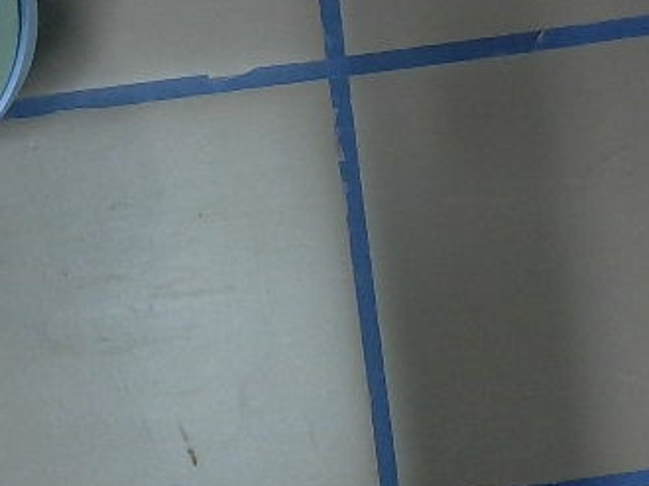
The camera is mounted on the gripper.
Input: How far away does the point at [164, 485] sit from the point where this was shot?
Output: The camera is 19.5 in from the point at [164, 485].
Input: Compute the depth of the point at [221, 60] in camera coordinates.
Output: Depth: 17.6 in.
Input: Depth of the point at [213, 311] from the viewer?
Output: It's about 18.8 in away.
